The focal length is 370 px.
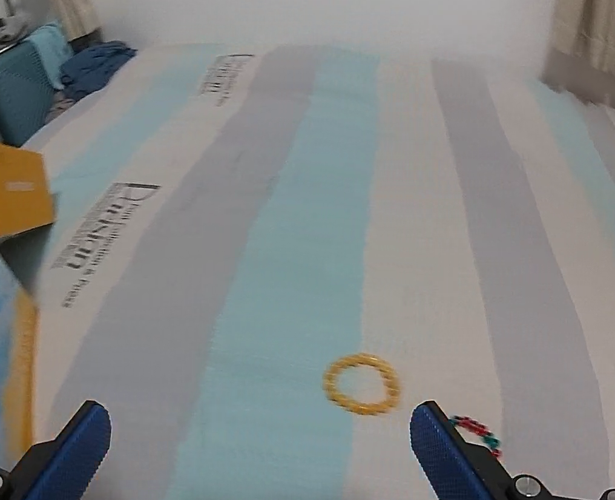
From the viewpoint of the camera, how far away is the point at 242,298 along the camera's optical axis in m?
0.40

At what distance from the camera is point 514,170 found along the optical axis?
0.62m

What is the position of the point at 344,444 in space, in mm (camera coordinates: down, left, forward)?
(162, -35, 286)

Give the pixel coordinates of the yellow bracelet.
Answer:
(362, 384)

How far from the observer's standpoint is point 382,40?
96.9 cm

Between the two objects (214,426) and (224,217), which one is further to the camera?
(224,217)

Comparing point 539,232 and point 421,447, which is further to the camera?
point 539,232

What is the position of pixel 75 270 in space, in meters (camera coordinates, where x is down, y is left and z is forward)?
(0.019, 0.306, 0.428)

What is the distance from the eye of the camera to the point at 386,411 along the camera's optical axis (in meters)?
0.31

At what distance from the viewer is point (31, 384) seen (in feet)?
0.99

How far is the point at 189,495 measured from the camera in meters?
0.25

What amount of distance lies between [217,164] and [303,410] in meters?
0.43

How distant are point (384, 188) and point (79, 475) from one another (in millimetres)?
539

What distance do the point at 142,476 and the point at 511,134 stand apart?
0.88 meters

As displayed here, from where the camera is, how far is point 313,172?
583 millimetres

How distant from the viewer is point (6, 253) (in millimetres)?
456

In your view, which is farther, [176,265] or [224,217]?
[224,217]

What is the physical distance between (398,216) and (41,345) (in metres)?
0.49

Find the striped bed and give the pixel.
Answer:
(467,212)
